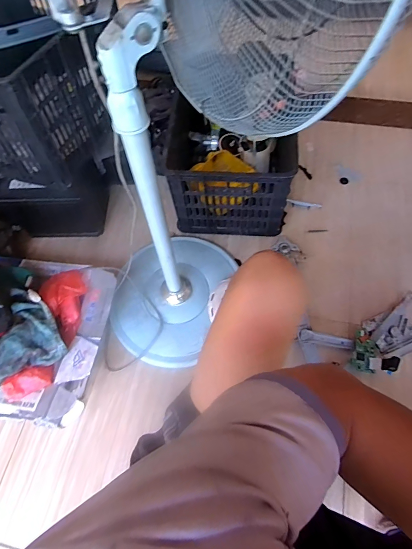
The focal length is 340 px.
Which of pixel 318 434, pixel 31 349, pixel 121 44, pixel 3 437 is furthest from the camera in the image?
pixel 3 437

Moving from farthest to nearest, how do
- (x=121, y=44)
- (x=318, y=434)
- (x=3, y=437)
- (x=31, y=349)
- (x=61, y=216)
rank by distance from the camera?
(x=61, y=216) > (x=3, y=437) > (x=31, y=349) > (x=121, y=44) > (x=318, y=434)

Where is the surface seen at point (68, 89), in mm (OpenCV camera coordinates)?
(-319, -428, 786)

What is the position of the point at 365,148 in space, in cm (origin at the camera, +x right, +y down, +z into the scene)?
(50.5, -39.9, 107.3)

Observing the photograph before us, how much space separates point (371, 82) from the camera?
1.250 metres

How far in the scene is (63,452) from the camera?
2.645 feet

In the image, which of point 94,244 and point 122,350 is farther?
point 94,244

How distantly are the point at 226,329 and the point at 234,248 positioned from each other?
2.061 ft

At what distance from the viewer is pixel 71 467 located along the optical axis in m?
0.794

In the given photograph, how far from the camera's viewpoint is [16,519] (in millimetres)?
750

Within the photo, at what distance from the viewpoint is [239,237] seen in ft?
3.338

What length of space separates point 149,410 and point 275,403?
0.709m

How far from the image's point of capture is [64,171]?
2.753 feet

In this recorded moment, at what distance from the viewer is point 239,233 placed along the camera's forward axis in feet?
3.388

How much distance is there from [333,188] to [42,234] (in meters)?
0.931

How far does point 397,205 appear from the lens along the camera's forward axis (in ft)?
3.311

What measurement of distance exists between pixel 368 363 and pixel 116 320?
2.115 feet

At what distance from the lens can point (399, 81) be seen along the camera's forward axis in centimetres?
123.6

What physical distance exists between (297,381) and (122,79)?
38.7cm

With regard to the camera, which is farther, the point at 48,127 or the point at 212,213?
the point at 212,213

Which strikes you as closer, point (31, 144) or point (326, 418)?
point (326, 418)

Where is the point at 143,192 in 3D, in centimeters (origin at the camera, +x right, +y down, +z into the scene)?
(-10.7, -13.9, 57.5)

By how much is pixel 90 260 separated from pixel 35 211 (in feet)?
0.711
